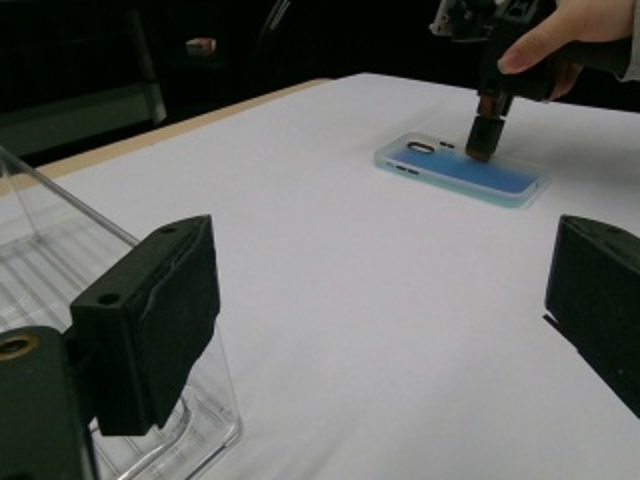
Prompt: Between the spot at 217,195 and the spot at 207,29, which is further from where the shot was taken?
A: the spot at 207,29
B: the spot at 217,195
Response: A

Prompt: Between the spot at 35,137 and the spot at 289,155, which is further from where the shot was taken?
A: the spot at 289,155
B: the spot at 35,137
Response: B

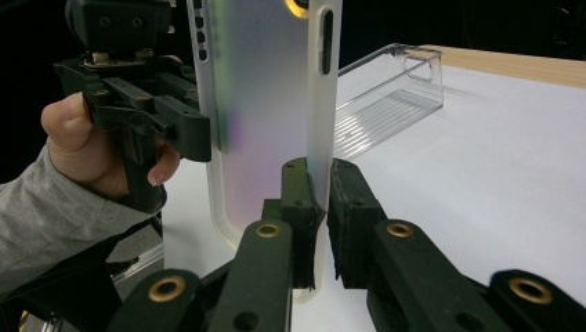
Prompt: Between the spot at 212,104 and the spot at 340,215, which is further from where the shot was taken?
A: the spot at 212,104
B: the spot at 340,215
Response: A

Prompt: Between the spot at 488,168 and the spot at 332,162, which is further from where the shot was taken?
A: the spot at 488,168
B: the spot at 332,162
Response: A

